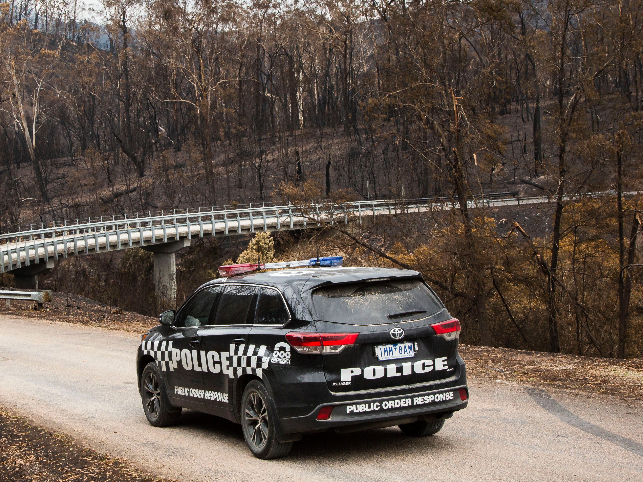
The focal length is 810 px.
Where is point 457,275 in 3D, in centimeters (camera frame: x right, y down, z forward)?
(401, 100, 2486)

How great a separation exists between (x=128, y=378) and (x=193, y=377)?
4410mm

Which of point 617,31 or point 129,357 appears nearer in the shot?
point 129,357

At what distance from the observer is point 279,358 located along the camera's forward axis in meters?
7.18

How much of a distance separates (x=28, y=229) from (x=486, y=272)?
44.2 meters

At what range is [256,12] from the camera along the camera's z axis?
6806 cm

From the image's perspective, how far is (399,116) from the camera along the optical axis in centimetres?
3753

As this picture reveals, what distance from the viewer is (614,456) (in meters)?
7.32

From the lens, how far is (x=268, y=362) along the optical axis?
286 inches

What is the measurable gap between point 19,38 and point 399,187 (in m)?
48.1

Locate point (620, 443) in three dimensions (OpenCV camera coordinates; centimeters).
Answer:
(267, 182, 776)

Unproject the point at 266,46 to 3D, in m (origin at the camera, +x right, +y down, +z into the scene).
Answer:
(-5.26, -18.64, 76.70)

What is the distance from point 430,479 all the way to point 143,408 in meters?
4.27

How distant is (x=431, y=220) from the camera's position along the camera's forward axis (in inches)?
1117

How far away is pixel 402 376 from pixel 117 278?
150 ft

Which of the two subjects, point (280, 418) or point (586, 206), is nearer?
point (280, 418)

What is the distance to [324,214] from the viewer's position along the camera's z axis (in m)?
27.0

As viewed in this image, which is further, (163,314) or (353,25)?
(353,25)

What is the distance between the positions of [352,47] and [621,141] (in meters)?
51.8

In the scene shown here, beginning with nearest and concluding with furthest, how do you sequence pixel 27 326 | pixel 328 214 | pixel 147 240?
1. pixel 27 326
2. pixel 328 214
3. pixel 147 240

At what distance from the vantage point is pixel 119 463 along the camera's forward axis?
297 inches

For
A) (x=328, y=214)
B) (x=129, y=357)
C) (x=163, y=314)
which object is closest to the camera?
(x=163, y=314)

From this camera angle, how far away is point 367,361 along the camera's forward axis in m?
7.10
